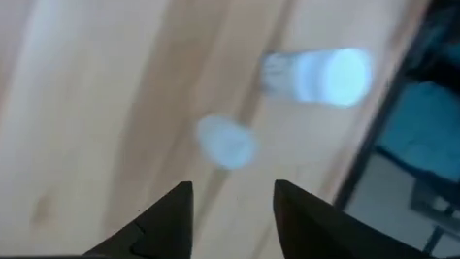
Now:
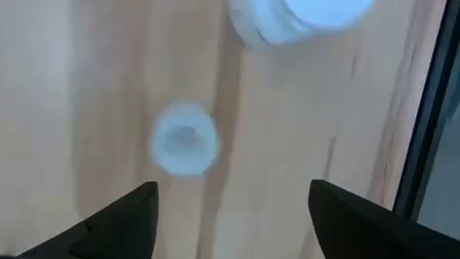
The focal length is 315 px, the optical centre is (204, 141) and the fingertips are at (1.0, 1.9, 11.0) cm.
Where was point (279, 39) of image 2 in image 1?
[305, 100]
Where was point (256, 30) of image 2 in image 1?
[291, 89]
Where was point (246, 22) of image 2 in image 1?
[281, 80]
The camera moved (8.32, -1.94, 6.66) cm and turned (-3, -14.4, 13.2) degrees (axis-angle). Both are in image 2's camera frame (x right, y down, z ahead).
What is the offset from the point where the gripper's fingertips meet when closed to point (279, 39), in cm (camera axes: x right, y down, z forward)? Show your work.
Same point in image 1: (305, 100)
Lens distortion: small
Corrected for the turn = (305, 100) rotated by (3, 14.4, -13.2) degrees = (387, 42)
Parallax in x = 387 - 279 = 108 px
Pixels from centre = 387 - 204 = 183 px
Depth = (focal length * move right - pixels from centre * move ahead) / parallax = (315 * 8.32 - 183 * 6.66) / 108 = (2620.8 - 1218.78) / 108 = 1402.02 / 108 = 13.0 cm
Right of the camera = (x - centre x) * depth / focal length = (279 - 204) * 13.0 / 315 = 3.1 cm
Down from the camera = (y - centre y) * depth / focal length = (39 - 141) * 13.0 / 315 = -4.2 cm
Offset = (right, down, depth) - fingertips = (3.1, -4.2, 13.0) - (1.0, 1.9, 11.0) = (2.1, -6.1, 2.0) cm
Between the fingers? no
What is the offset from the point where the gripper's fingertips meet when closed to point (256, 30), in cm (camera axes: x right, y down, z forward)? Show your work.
Same point in image 1: (291, 89)
Lens distortion: small
Corrected for the turn = (291, 89) rotated by (3, 14.4, -13.2) degrees = (367, 35)
Parallax in x = 367 - 256 = 111 px
Pixels from centre = 367 - 204 = 163 px
Depth = (focal length * move right - pixels from centre * move ahead) / parallax = (315 * 8.32 - 163 * 6.66) / 111 = (2620.8 - 1085.58) / 111 = 1535.22 / 111 = 13.8 cm
Right of the camera = (x - centre x) * depth / focal length = (256 - 204) * 13.8 / 315 = 2.3 cm
Down from the camera = (y - centre y) * depth / focal length = (30 - 141) * 13.8 / 315 = -4.9 cm
Offset = (right, down, depth) - fingertips = (2.3, -4.9, 13.8) - (1.0, 1.9, 11.0) = (1.3, -6.8, 2.8) cm
Between the fingers? no
